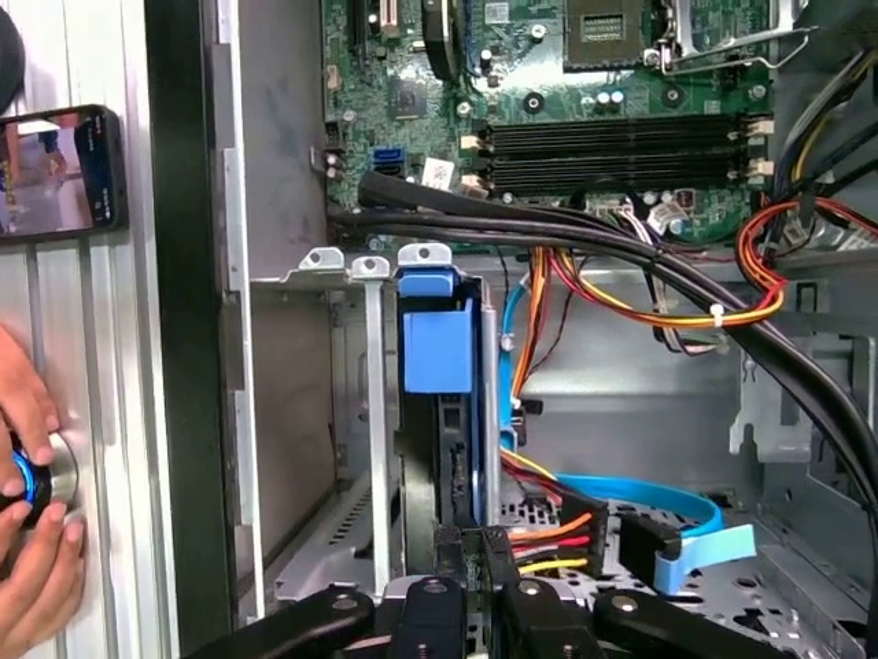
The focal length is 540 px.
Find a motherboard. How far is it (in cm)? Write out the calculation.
Position in the image: (553, 106)
Endpoints: (327, 122), (751, 122)
Apparent span = 751 − 327 = 424 px
Real span ≈ 22.8 cm
Depth = focal length × real span / apparent span = 540 × 22.8 / 424 = 29.0 cm
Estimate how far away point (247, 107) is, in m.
0.228
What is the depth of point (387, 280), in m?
0.182
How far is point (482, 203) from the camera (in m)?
0.239
